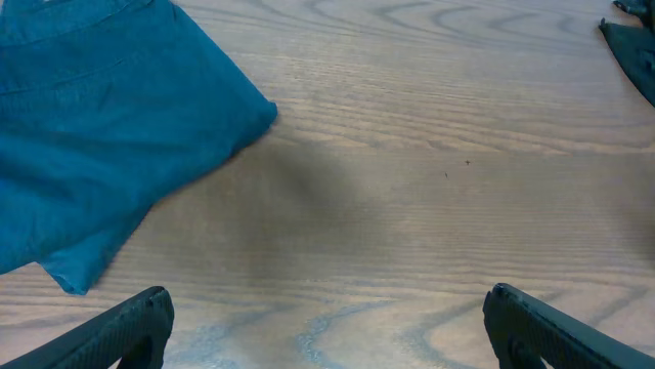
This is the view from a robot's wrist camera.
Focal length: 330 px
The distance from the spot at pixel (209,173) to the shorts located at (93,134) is 11.1 cm.
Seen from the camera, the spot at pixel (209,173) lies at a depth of 36.8 cm.
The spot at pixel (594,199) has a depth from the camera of 42.9 cm.
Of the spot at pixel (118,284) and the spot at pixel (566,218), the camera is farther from the spot at pixel (566,218).
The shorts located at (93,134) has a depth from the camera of 30.0 cm.
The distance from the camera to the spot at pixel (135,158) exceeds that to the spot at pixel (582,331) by 23.2 cm.
